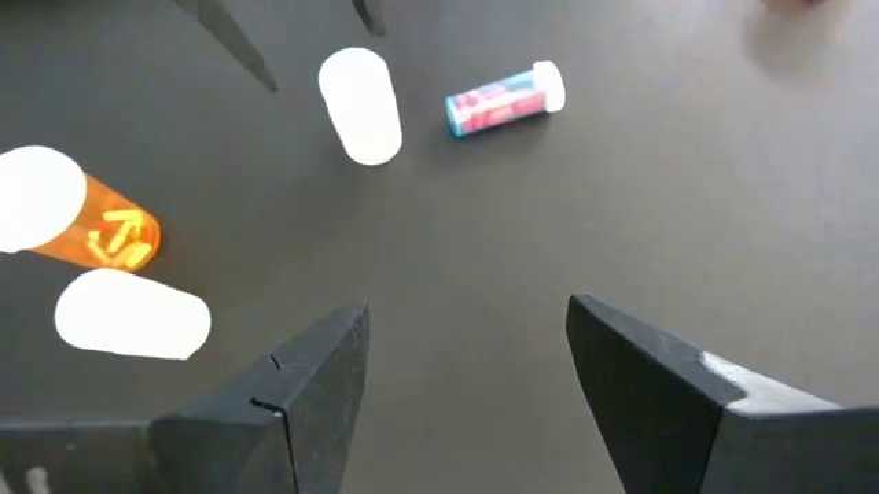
the white bottle @ [131, 316] real width (centimetres) = 3.4
the white bottle @ [131, 316] longest visible dimension (centimetres) = 6.7
the white bottle @ [131, 316]–the orange bottle @ [83, 218] distance (centimetres) = 5.2
